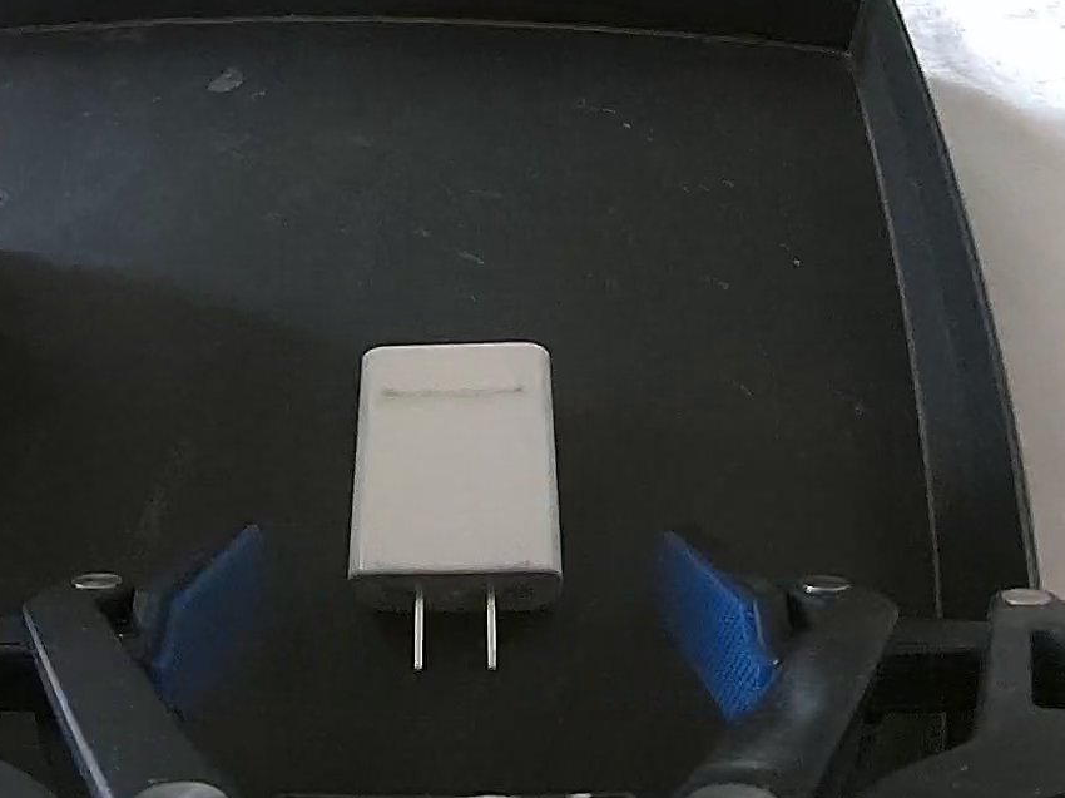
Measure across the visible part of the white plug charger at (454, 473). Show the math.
Physical size ≈ 4.5 cm
Edge pixels: (454, 345), (454, 609)
Size in pixels = 609 - 345 = 264 px
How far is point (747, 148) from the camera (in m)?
0.23
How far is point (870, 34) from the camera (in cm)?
23.2
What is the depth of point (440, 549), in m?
0.14
